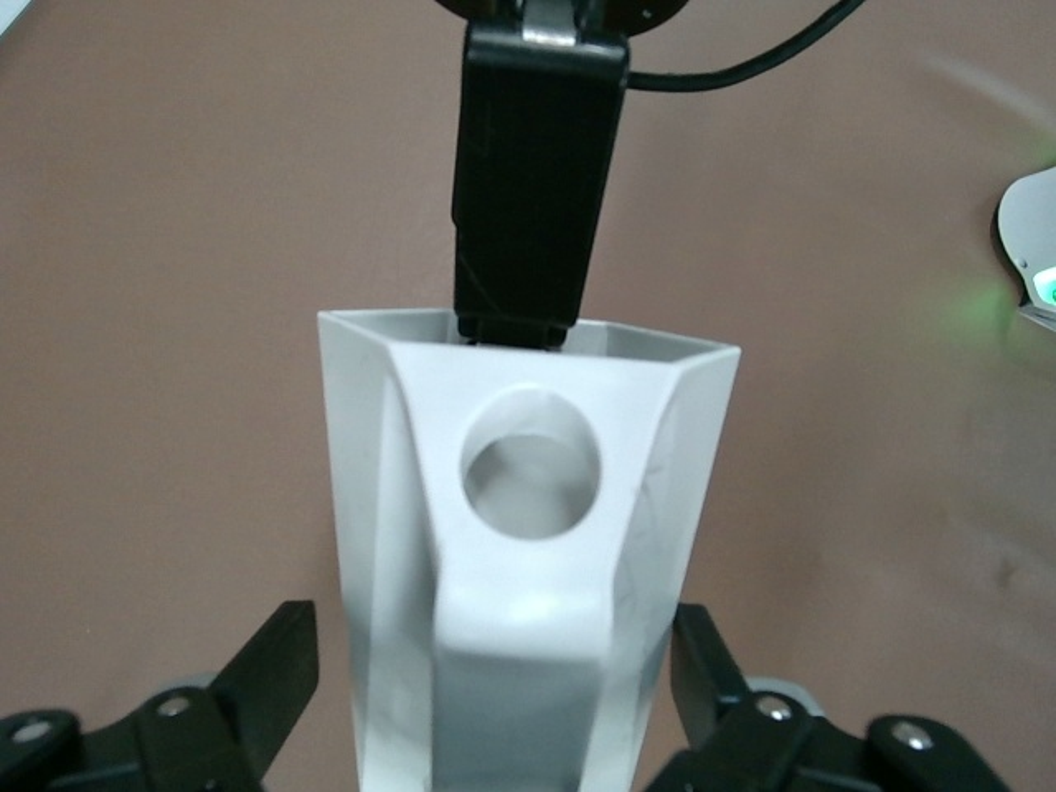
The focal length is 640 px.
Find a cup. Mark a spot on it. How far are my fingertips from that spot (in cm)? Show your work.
Where the fingertips would meet: pixel (493, 644), depth ≈ 16.4 cm
Cup: pixel (518, 563), depth ≈ 10.7 cm
Ahead = object depth - fingertip depth = 10.7 - 16.4 = -5.7 cm
Right of the fingertips ≈ 0.8 cm
Down from the fingertips ≈ -3.5 cm
Total distance = sqrt(ahead^2 + right^2 + down^2) = sqrt((-5.7)^2 + 0.8^2 + (-3.5)^2) = 6.7 cm
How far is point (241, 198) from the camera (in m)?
0.556
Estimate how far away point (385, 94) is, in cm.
60.0
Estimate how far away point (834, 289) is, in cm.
63.5
